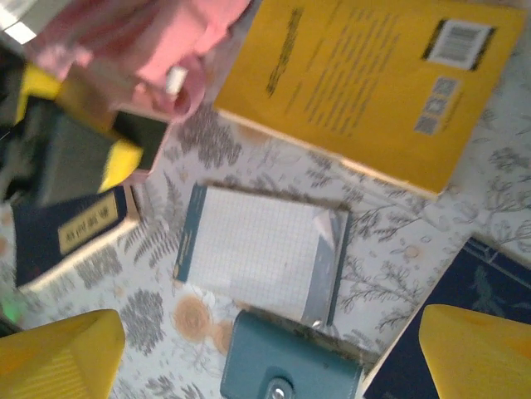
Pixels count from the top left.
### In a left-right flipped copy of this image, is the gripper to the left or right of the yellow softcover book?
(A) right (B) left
A

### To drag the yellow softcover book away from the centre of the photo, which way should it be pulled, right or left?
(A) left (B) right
B

